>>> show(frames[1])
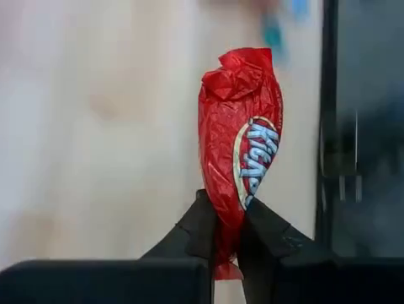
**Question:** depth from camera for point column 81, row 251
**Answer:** About 22 centimetres.

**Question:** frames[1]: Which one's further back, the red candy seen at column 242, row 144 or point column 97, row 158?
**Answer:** Point column 97, row 158.

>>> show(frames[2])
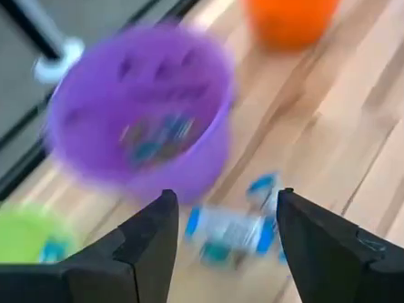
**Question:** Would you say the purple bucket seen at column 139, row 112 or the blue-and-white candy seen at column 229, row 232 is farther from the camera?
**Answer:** The purple bucket.

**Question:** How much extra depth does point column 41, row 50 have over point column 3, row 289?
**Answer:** About 161 centimetres.

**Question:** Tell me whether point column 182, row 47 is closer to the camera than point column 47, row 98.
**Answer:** Yes.

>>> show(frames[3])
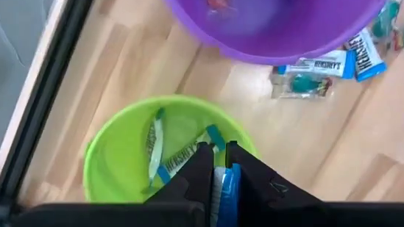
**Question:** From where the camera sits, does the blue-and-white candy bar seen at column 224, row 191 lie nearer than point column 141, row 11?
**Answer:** Yes.

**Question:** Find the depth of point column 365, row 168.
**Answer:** About 32 centimetres.

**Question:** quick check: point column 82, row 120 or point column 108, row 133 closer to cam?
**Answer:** Point column 108, row 133.

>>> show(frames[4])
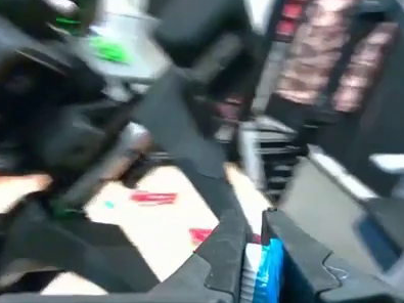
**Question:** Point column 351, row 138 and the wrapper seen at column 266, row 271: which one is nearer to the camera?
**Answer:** The wrapper seen at column 266, row 271.

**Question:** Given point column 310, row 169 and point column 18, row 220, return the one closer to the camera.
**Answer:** Point column 18, row 220.

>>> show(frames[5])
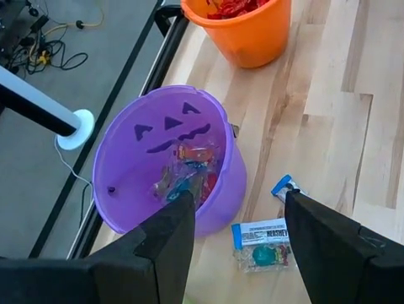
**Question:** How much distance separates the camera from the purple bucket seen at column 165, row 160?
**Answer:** About 43 centimetres.

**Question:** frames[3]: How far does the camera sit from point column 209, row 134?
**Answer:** About 26 centimetres.

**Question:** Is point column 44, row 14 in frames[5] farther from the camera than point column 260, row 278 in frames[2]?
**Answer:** Yes.

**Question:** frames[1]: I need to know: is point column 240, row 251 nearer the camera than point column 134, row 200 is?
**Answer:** Yes.

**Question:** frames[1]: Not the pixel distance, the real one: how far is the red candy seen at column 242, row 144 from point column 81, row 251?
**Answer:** About 19 centimetres.

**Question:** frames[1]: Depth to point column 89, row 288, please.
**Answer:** About 4 centimetres.

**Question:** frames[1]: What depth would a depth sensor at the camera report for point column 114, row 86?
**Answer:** About 24 centimetres.

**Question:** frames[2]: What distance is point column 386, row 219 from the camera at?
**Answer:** About 31 centimetres.

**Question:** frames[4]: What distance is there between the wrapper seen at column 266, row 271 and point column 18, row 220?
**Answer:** About 12 centimetres.

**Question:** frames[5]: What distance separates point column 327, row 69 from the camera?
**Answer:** About 41 centimetres.

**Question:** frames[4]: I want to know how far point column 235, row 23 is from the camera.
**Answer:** About 15 centimetres.

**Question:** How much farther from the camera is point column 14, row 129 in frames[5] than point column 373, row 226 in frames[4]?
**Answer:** 96 centimetres.

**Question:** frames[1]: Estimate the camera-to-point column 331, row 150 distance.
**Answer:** About 28 centimetres.

